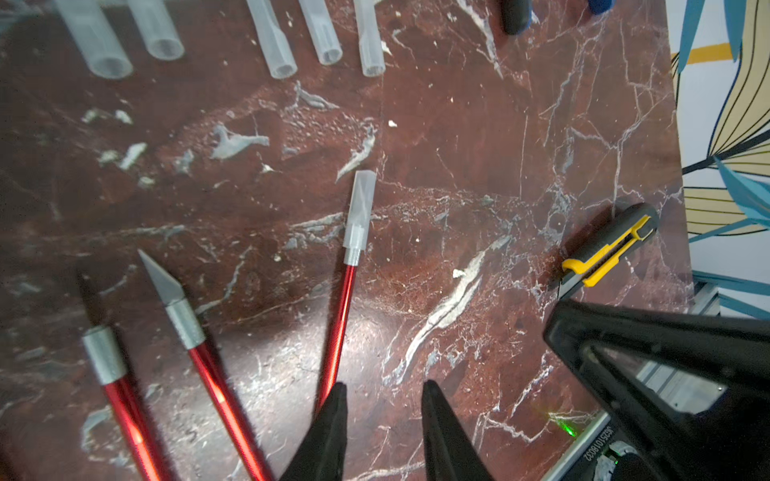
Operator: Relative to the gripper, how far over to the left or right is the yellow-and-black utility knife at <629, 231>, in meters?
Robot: 0.223 meters right
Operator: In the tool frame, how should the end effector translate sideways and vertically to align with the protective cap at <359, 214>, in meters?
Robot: 0.013 meters left; 0.031 meters up
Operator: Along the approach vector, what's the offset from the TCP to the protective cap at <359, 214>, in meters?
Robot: 0.081 meters
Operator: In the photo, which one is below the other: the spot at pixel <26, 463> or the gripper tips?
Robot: the spot at pixel <26, 463>
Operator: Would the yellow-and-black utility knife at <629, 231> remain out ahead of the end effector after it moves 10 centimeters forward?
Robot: yep
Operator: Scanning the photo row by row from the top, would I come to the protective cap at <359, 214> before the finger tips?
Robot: yep
